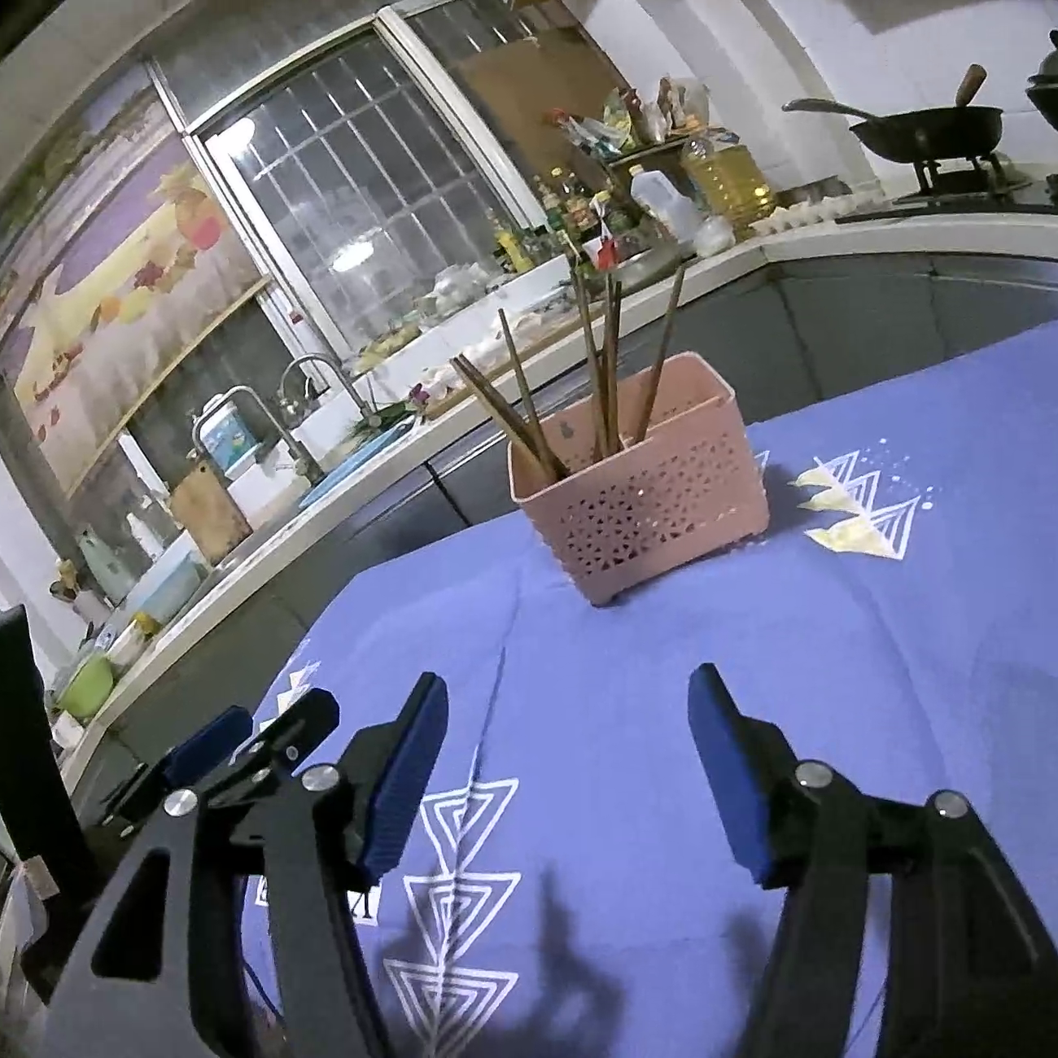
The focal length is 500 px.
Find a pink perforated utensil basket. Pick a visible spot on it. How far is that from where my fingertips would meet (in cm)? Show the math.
Where the fingertips would meet: pixel (571, 695), depth ≈ 12.9 cm
Pink perforated utensil basket: pixel (682, 494), depth ≈ 32.5 cm
Ahead = object depth - fingertip depth = 32.5 - 12.9 = 19.6 cm
Right of the fingertips ≈ 7.5 cm
Down from the fingertips ≈ -7.8 cm
Total distance = √(ahead² + right² + down²) = √(19.6² + 7.5² + (-7.8)²) = 22.4 cm
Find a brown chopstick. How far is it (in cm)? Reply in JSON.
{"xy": [654, 376], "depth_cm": 34.0}
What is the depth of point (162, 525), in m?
1.196
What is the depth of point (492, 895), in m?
0.228
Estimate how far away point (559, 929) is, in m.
0.198
